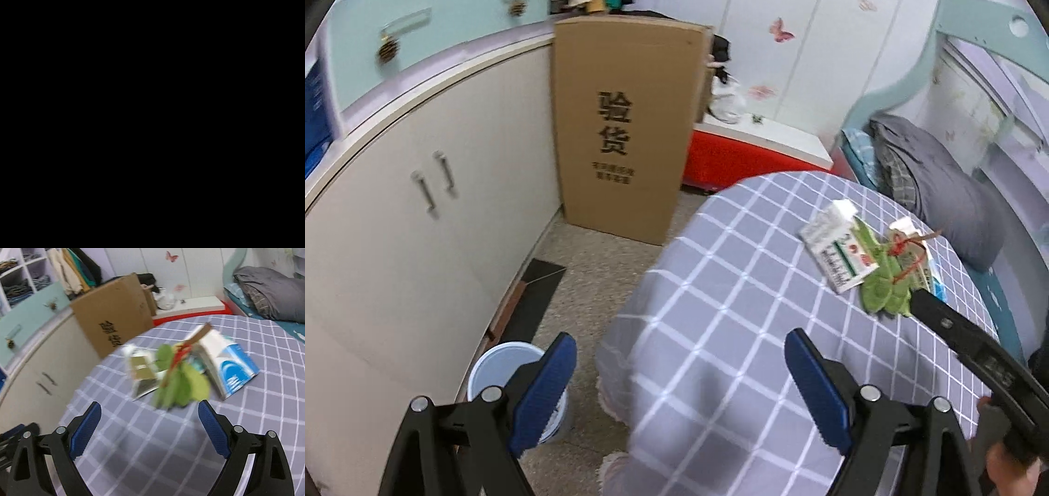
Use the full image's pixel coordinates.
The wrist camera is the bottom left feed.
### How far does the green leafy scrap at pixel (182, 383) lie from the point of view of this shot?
~17.6 centimetres

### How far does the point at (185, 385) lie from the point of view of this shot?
~17.4 centimetres

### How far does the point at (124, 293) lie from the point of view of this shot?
~66.0 centimetres

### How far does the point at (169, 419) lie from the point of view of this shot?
~16.6 centimetres

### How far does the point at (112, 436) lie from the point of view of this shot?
~16.8 centimetres

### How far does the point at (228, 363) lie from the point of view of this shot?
~15.9 centimetres

